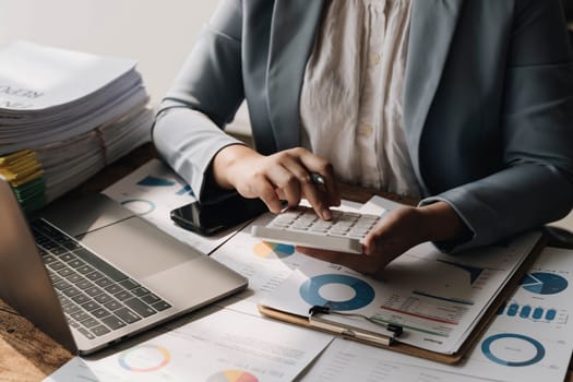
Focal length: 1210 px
Compute the real length of the clipboard clip at (351, 331). No need to be exact.
0.1 m
Say how far the clipboard clip at (351, 331) is from the black smartphone at (217, 214).
(A) 0.7 m (B) 0.3 m
B
I want to know how far the laptop keyboard at (92, 285) is from the camera.
(A) 0.7 m (B) 1.4 m
B
